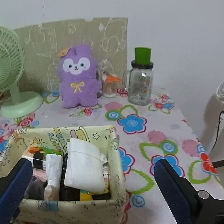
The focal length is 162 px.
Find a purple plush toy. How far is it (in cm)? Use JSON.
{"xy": [78, 76], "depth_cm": 50.4}
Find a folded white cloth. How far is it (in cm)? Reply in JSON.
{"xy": [85, 167], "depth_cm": 24.0}
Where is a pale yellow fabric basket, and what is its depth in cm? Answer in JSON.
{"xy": [68, 212], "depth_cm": 17.6}
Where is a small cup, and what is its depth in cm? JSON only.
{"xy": [110, 85], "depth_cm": 55.6}
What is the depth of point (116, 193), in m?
0.191
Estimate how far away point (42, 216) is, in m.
0.190
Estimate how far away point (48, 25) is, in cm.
51.1
